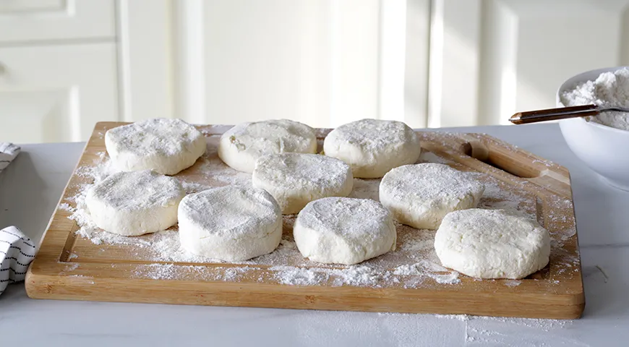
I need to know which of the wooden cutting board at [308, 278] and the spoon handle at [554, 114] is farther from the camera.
The spoon handle.
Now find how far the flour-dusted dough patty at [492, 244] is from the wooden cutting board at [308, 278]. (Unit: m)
0.135 m.
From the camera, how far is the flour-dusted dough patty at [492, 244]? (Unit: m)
0.812 m.
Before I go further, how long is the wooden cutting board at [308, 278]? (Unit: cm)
39.3 cm.
